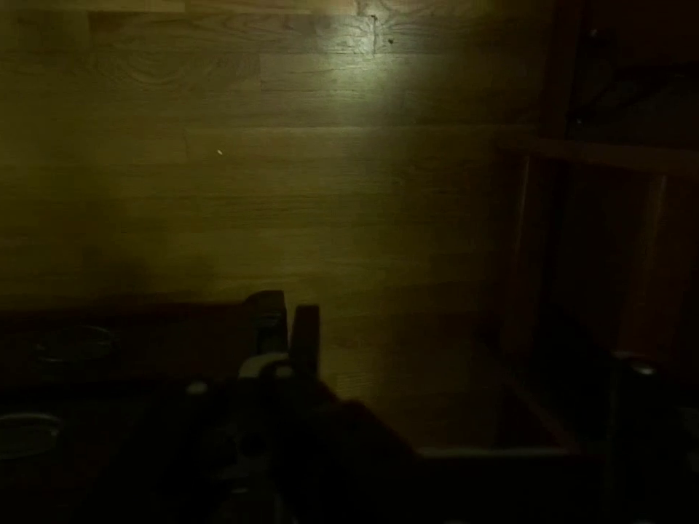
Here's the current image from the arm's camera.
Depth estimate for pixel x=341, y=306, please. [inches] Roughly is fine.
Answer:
39
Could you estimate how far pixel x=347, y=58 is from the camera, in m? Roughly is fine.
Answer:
0.89
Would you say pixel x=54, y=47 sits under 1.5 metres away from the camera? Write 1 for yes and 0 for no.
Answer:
1
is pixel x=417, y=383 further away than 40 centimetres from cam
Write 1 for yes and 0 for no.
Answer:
1
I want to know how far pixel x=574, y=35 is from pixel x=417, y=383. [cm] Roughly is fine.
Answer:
67
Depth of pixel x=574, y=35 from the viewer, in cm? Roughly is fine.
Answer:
84
